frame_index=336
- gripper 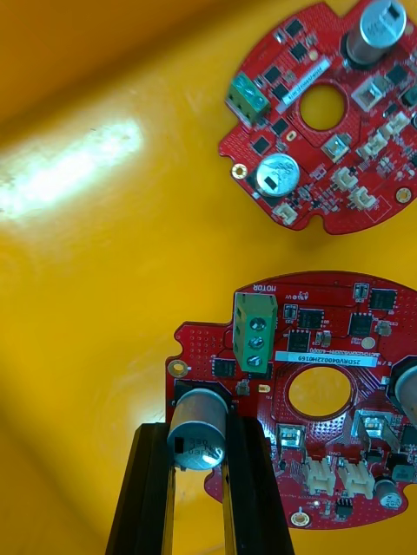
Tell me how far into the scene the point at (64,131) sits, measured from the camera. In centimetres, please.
14.5 cm
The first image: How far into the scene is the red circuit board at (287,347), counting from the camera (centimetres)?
11.1 cm
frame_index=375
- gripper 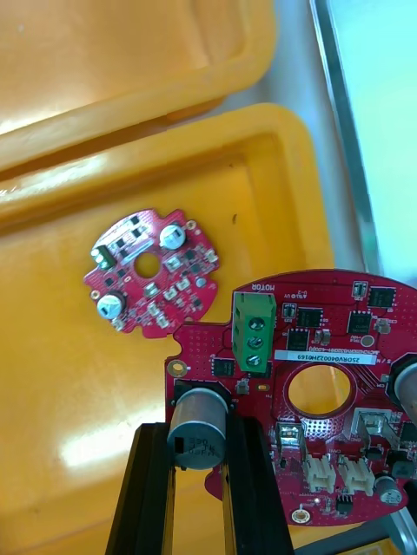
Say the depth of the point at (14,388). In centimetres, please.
25.9 cm
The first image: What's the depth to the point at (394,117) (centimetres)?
13.6 cm
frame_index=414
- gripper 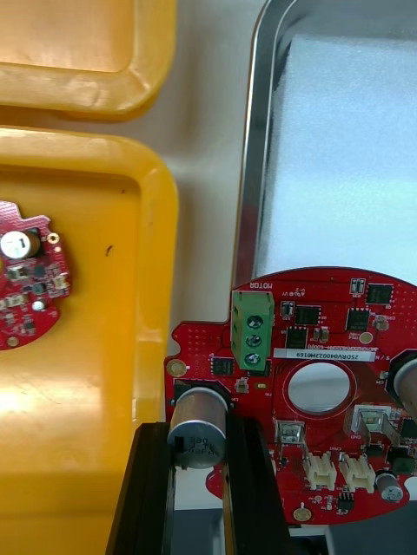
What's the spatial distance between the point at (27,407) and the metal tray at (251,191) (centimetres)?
21.3 cm
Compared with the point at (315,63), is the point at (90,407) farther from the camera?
yes
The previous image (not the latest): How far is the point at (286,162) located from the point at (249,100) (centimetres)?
8.1 cm
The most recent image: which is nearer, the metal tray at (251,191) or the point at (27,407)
the metal tray at (251,191)
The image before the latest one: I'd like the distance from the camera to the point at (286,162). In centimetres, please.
18.1 cm
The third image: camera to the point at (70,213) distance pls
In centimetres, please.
20.7 cm
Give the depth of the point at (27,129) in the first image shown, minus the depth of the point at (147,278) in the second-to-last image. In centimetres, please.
-9.9 cm
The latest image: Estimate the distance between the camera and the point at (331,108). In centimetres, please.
20.2 cm
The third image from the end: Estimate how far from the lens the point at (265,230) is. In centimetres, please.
15.9 cm
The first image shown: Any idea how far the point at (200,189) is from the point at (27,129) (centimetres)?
7.8 cm
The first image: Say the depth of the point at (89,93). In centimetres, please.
14.2 cm
